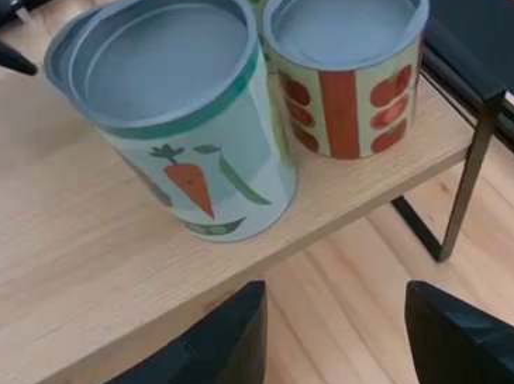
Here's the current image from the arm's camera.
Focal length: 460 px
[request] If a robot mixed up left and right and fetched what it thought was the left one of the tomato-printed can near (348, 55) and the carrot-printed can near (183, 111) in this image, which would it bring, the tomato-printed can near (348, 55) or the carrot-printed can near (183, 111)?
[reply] the tomato-printed can
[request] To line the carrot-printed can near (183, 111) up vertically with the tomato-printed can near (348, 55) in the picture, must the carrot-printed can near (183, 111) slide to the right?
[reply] yes
